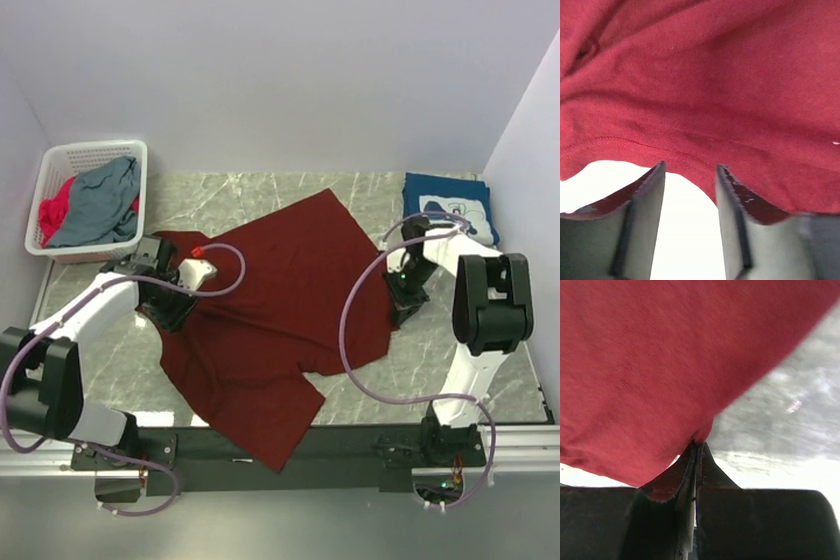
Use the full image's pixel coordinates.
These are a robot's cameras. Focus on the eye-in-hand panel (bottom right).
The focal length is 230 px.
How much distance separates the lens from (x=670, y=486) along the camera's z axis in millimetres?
79

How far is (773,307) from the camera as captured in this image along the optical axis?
0.073 meters

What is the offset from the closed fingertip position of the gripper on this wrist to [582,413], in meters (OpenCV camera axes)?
(-0.076, -0.022, 0.003)

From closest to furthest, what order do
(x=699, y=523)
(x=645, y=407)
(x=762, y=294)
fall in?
1. (x=699, y=523)
2. (x=762, y=294)
3. (x=645, y=407)

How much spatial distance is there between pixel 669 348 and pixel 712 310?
0.084 ft

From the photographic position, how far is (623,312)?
8.9cm

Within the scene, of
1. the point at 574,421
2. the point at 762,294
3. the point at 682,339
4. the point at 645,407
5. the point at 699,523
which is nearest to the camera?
the point at 699,523

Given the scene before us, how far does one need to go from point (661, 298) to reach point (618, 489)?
0.071 meters

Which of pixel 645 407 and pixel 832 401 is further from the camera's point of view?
pixel 645 407

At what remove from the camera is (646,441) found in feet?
0.513

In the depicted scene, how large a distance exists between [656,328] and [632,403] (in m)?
0.052

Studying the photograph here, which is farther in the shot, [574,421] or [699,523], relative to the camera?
[574,421]

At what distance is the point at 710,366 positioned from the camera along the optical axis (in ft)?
0.319

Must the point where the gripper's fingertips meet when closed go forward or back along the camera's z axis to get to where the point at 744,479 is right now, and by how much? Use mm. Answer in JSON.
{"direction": "forward", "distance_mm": 28}

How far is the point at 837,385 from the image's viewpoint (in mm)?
92

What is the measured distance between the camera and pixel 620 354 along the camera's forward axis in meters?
0.107

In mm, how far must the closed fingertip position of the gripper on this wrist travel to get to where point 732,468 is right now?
36

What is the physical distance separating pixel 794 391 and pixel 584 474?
25.4 cm

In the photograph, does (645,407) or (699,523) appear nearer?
(699,523)

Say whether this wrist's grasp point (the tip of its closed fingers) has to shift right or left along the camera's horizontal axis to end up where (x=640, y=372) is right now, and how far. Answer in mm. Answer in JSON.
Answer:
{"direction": "left", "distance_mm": 28}

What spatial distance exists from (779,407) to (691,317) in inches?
2.31

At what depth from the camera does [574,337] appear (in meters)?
0.105

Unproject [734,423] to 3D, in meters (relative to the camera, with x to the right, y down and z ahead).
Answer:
(0.019, 0.002, 0.127)

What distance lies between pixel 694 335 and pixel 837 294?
4.9cm

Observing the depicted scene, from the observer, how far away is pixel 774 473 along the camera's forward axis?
16.0 centimetres

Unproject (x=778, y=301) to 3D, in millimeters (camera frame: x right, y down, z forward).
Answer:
(25, -38, 72)

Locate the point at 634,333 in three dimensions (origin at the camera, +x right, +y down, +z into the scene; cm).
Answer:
(-2.7, -3.6, 9.5)
